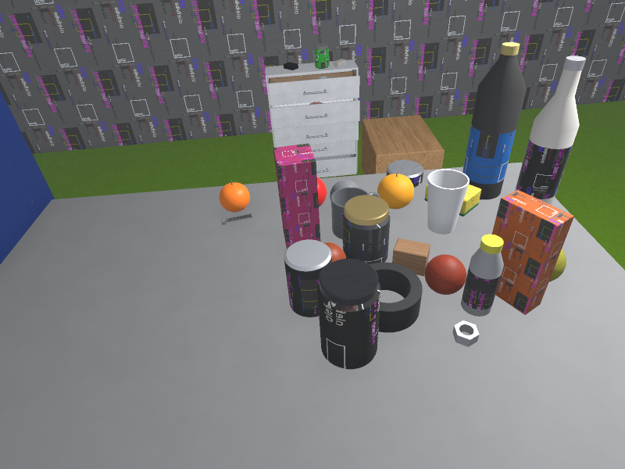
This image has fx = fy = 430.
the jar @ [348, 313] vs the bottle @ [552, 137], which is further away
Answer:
bottle
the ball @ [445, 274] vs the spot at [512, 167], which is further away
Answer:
spot at [512, 167]
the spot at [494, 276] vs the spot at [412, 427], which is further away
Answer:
spot at [494, 276]
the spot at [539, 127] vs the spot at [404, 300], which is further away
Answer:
spot at [539, 127]
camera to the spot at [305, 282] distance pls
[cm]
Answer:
64.2
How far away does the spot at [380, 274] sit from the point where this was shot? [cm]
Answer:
71.3
